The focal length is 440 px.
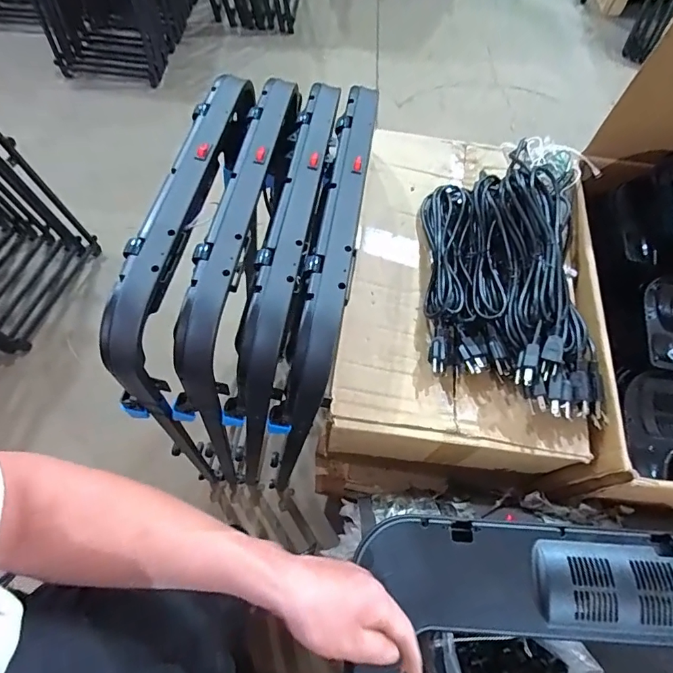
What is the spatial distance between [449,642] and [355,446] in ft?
0.875

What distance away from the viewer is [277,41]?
207.8 cm

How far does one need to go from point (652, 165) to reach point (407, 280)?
1.389ft

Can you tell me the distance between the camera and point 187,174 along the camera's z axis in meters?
0.535

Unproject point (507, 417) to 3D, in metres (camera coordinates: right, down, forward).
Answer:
(0.225, 0.107, 0.574)

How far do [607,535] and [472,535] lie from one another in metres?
0.157

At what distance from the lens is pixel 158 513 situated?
1.256 feet

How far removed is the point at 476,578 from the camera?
0.488 metres

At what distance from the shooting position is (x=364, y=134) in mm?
566

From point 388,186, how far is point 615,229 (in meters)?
0.361

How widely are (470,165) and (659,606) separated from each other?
2.183 feet

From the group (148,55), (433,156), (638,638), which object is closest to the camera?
(638,638)

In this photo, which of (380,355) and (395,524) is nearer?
(395,524)

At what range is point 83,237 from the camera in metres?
1.686

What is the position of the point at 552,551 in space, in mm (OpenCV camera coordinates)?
(247, 245, 500)

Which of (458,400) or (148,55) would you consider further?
(148,55)

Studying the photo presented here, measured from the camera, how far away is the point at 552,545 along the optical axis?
1.647 ft

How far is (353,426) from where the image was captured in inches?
21.70

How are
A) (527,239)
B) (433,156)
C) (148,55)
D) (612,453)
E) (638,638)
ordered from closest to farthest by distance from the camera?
(638,638)
(612,453)
(527,239)
(433,156)
(148,55)

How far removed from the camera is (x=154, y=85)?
2.074 metres

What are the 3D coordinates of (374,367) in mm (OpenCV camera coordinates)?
(52, 42, 598)

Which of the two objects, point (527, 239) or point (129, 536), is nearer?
point (129, 536)

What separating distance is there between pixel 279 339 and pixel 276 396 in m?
0.123
